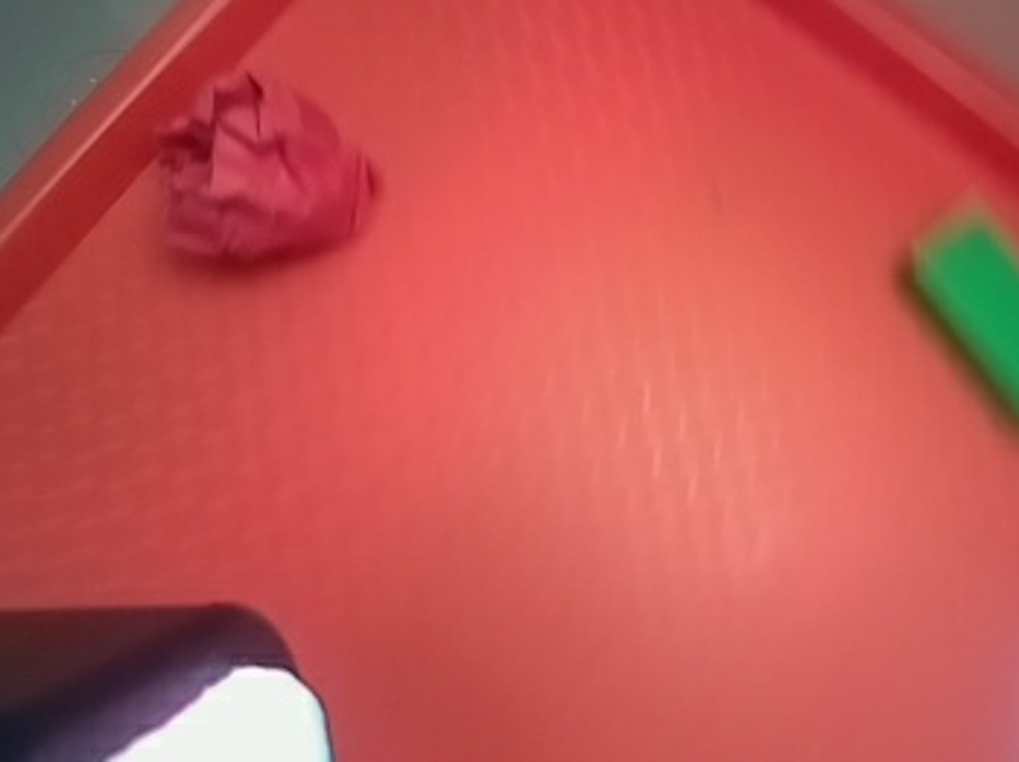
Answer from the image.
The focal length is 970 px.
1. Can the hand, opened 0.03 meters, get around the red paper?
No
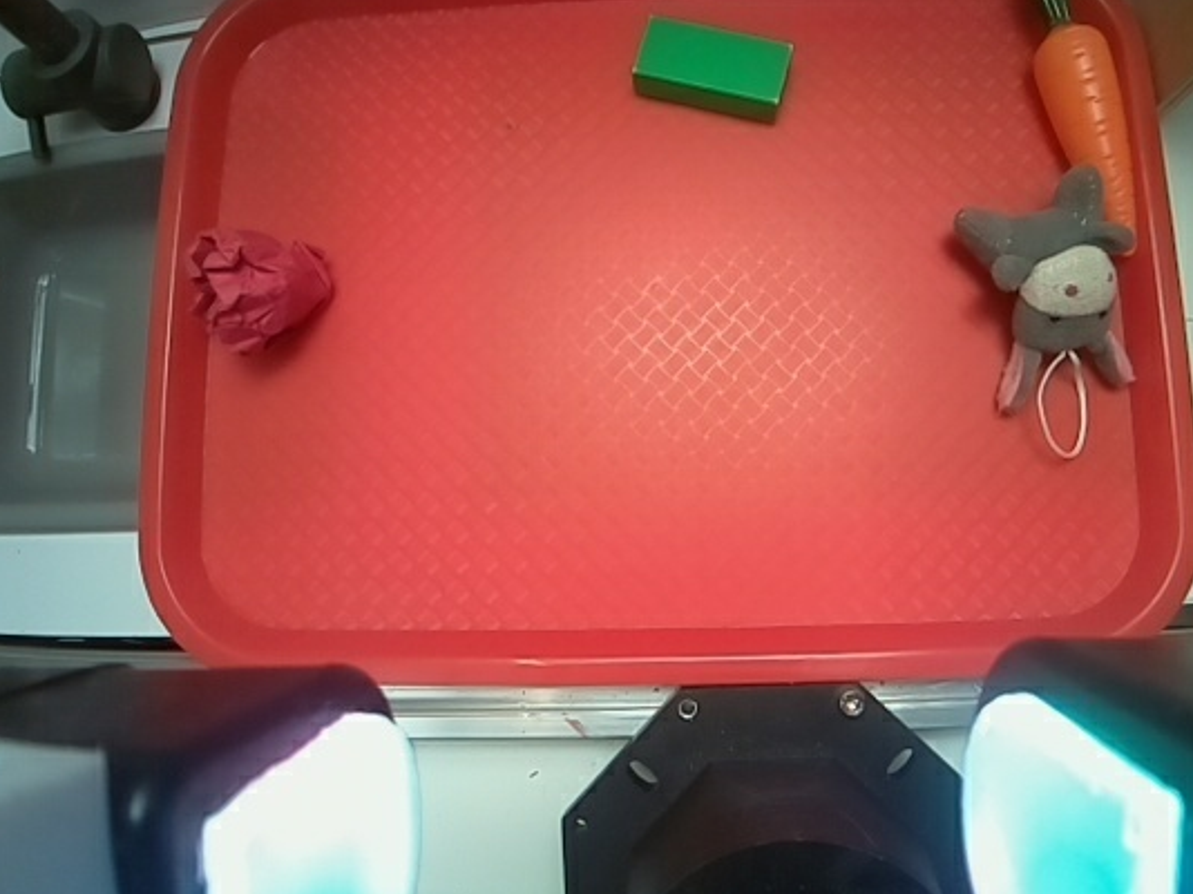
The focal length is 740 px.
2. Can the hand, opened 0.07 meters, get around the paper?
Yes
